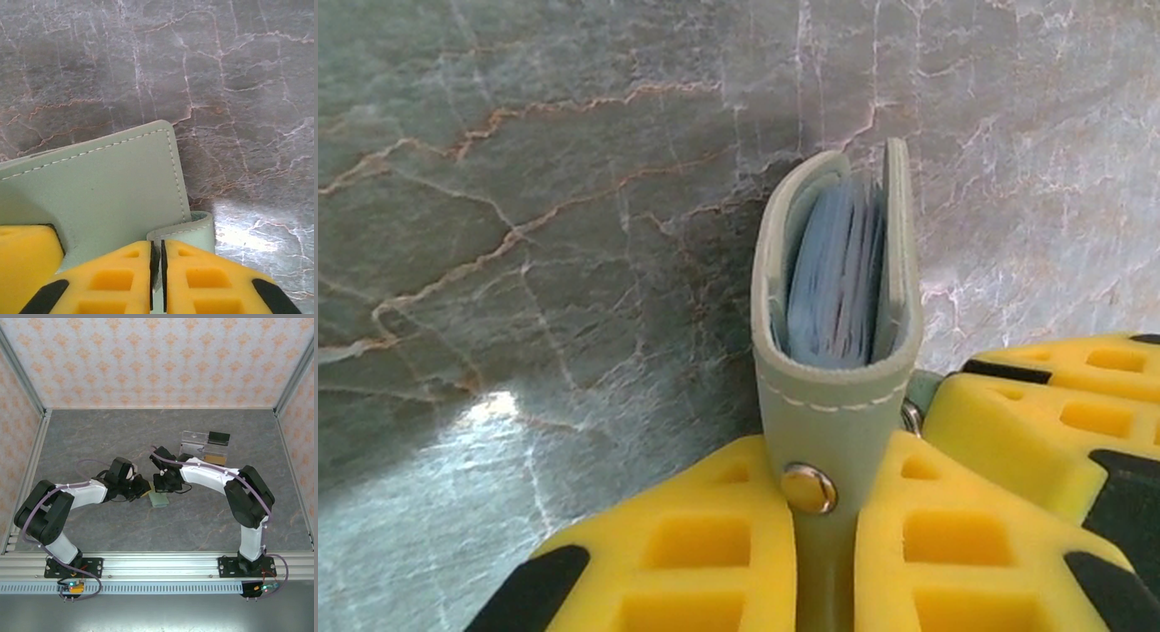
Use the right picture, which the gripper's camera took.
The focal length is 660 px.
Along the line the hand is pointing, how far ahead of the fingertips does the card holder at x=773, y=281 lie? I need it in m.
0.007 m
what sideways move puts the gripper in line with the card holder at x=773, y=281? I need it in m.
left by 0.007 m
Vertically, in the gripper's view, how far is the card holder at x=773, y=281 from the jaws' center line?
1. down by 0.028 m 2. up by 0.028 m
2. up by 0.028 m
